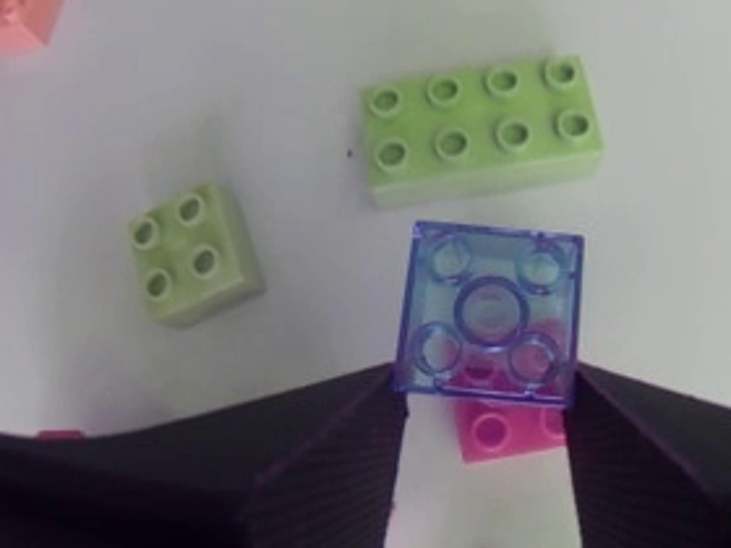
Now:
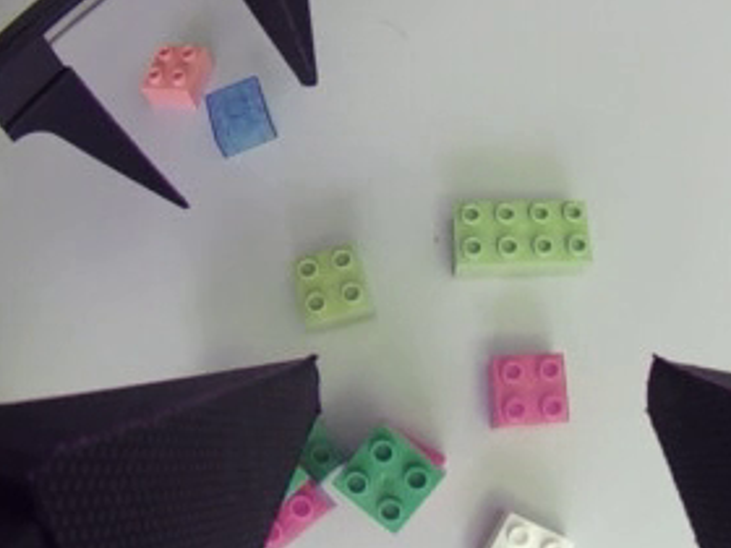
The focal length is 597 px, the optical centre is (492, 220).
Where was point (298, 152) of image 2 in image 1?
[155, 64]
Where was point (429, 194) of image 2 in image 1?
[335, 85]
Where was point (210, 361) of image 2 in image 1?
[70, 384]
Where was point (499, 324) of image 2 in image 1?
hidden
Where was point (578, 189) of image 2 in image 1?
[563, 42]
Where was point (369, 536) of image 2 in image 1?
out of view
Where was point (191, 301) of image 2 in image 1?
[39, 300]
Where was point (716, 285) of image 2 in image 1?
out of view
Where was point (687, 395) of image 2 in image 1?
on the gripper
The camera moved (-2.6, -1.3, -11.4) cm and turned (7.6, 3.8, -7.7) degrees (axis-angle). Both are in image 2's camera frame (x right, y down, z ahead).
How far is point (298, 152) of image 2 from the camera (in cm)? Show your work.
In image 1: (155, 64)
Lens distortion: too large to triangulate
Estimated depth ~ 29.9 cm
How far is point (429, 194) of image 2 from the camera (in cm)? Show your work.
In image 1: (335, 85)
Lens distortion: small
Corrected for the turn = (335, 85) rotated by (-7.6, -3.8, 7.7) degrees = (310, 142)
Shift in x = 310 - 429 = -119 px
Pixels from centre = 310 - 492 = -182 px
Depth = (focal length * move right - pixels from centre * move ahead) / shift = (597 * (-2.6) - (-182) * (-11.4)) / (-119) = (-1552.2 - 2074.8) / (-119) = -3627 / (-119) = 30.5 cm
